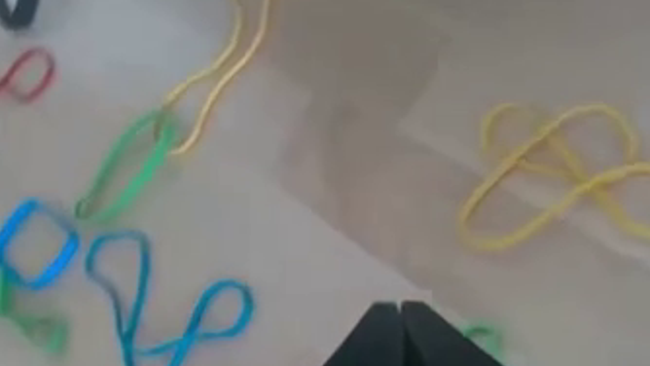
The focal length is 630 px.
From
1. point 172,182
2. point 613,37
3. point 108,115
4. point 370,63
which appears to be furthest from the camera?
point 108,115

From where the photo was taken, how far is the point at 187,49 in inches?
14.08

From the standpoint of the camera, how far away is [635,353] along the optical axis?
0.634 ft

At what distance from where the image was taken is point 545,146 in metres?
0.234

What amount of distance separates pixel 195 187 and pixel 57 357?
0.113m

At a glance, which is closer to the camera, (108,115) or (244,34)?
(244,34)

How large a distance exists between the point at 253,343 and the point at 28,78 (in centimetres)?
27.1

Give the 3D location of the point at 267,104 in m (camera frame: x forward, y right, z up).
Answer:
(0.312, -0.028, 0.038)

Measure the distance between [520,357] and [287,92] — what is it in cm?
16.5

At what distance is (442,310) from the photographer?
0.752 feet

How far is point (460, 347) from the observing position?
84 millimetres

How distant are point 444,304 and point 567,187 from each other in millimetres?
61

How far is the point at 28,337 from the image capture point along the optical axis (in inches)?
13.16

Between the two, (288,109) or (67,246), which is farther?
(67,246)

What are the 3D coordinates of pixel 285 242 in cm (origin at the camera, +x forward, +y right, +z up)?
(27.5, -1.7, -2.6)

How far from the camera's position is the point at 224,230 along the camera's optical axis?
0.967 feet

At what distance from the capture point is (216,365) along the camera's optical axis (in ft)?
0.883

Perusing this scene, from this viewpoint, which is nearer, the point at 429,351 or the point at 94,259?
the point at 429,351

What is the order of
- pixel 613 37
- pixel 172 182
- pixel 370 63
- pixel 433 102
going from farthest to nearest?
pixel 172 182
pixel 370 63
pixel 433 102
pixel 613 37

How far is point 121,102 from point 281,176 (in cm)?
13.2

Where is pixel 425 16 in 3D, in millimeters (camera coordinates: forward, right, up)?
(285, 44, 73)

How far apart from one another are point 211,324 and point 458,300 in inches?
4.45

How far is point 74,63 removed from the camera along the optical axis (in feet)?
1.336
